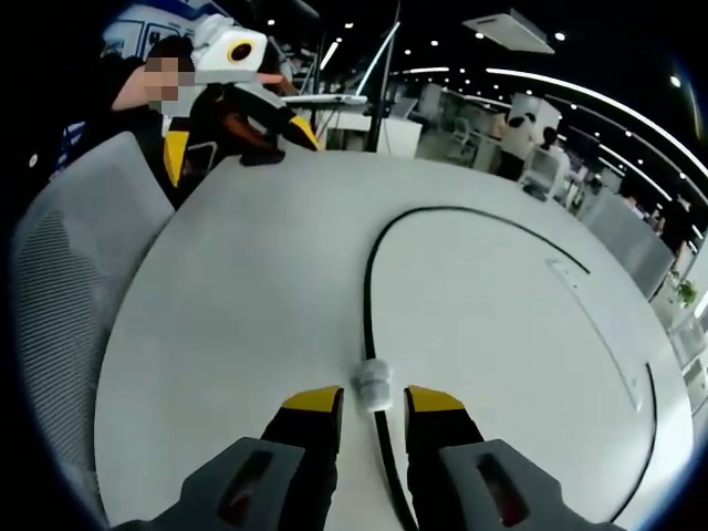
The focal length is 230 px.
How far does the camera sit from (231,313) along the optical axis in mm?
164

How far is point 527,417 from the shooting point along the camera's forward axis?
0.124 metres

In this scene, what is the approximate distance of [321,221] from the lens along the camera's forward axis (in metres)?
0.275

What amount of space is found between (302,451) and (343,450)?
73 mm

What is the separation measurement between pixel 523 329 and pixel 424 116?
5.612m

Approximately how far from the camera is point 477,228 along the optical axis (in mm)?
331

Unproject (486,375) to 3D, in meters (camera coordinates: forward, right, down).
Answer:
(0.153, 0.096, 0.079)

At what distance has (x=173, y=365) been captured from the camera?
4.68 inches

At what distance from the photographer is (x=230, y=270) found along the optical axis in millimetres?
196

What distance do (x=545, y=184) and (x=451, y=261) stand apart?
260.2cm

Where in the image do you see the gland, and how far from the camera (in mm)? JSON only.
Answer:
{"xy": [374, 383], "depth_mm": 129}

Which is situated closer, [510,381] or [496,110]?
[510,381]

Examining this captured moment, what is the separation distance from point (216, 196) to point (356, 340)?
31.7cm

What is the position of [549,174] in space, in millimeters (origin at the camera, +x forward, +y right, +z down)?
(1744, 1982, -1073)

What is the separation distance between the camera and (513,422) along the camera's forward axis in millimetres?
123

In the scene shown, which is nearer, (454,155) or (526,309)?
(526,309)

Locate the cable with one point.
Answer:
(367,288)

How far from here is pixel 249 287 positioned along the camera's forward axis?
0.186 metres
